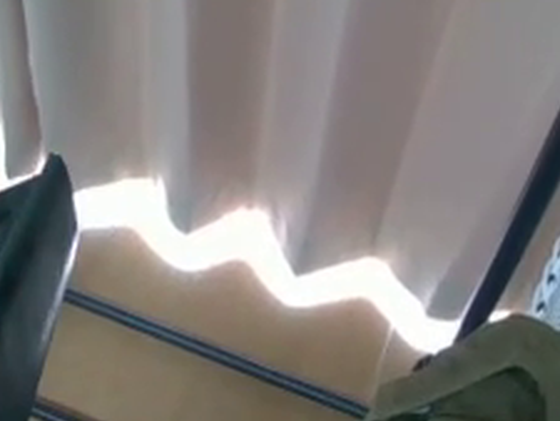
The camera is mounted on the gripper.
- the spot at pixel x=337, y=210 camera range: 1.003 m.
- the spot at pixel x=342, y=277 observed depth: 1.027 m.
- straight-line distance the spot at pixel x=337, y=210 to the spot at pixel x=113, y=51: 0.323 m.
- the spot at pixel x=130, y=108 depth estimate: 1.004 m.
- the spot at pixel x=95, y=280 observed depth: 0.984 m.
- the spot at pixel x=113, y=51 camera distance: 0.937 m.
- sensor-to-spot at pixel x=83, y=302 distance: 0.954 m.
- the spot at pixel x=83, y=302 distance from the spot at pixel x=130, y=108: 0.241 m.
